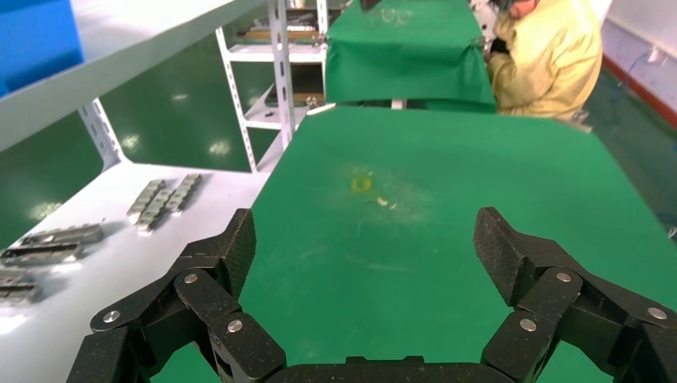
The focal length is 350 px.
Relative to the camera, point (495, 100) sits at a depth of 1371 mm.
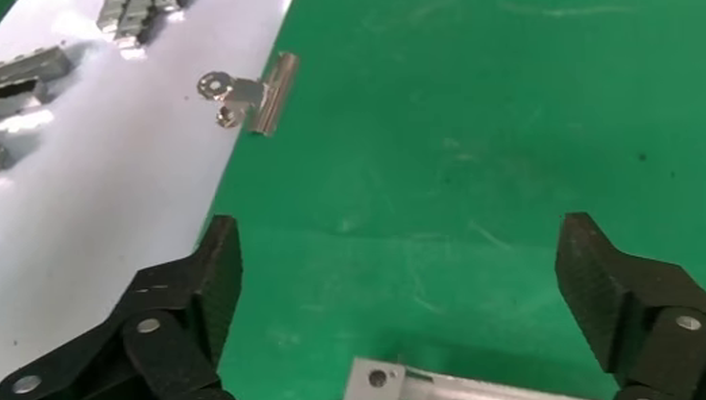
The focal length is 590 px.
Relative to the camera, point (368, 183) sits at a depth of 359 mm.
